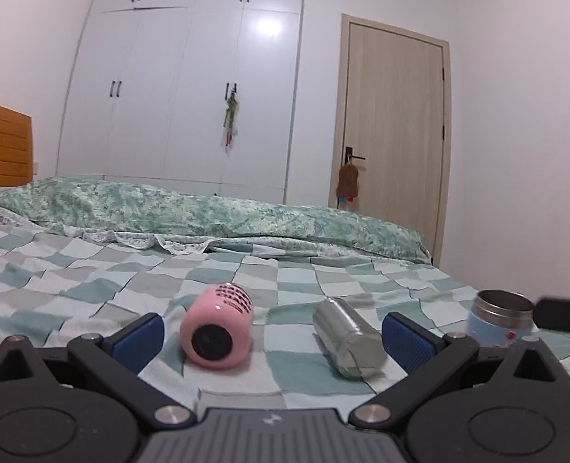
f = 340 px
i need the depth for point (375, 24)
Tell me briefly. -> The range from the camera to point (375, 24) is 2.284 m.
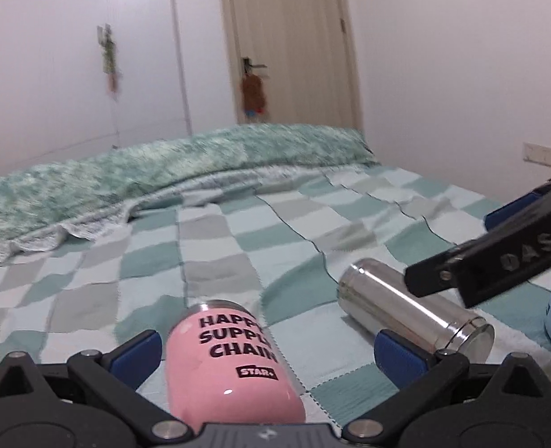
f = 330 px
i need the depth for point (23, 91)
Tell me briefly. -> The range from the camera to point (23, 91) is 1.505 m.
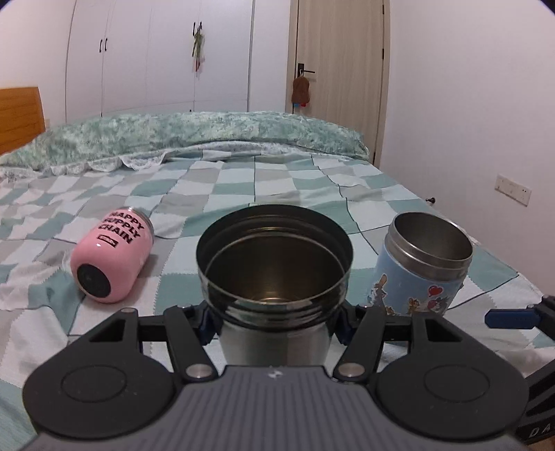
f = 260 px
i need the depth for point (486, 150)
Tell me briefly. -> The range from the camera to point (486, 150) is 1.104 m.
